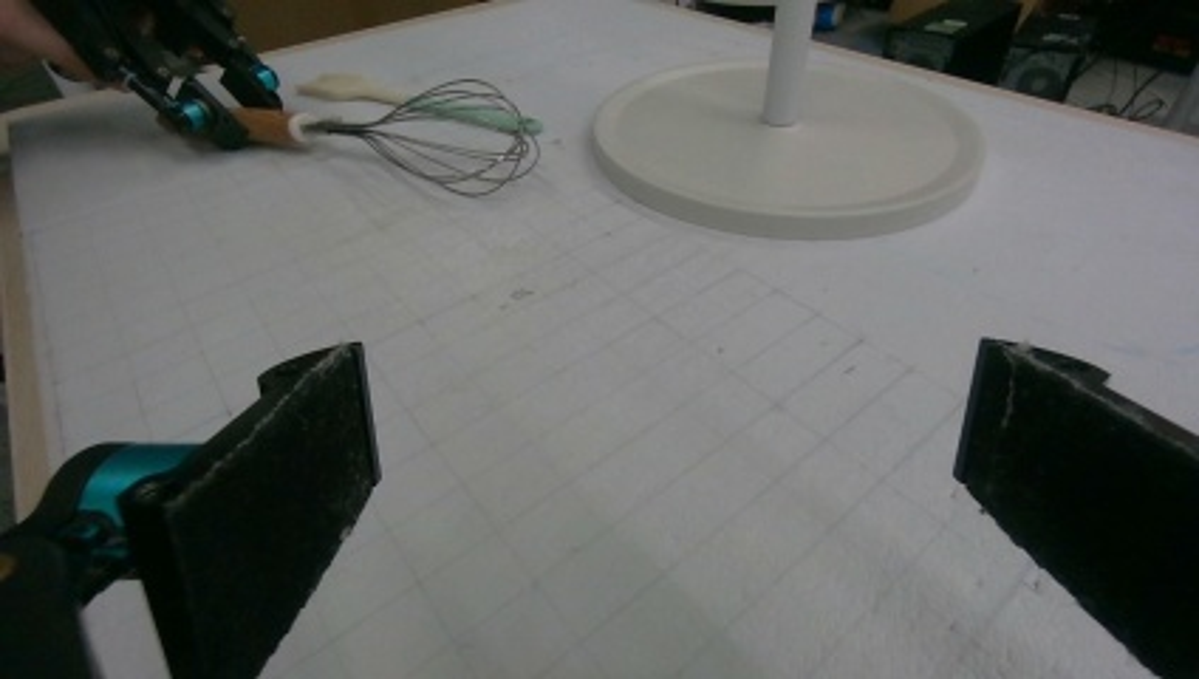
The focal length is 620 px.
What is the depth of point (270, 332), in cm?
24.0
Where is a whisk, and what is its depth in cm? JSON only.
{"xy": [465, 154], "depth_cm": 35.3}
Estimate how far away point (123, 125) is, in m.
0.41
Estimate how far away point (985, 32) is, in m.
1.41
